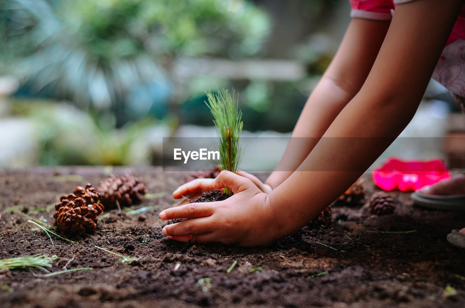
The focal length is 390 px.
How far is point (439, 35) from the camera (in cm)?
36.2
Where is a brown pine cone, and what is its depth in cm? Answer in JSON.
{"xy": [78, 210], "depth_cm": 45.3}
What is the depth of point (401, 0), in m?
0.369
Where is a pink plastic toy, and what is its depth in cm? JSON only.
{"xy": [409, 174], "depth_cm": 66.1}
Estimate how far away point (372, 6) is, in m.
0.506
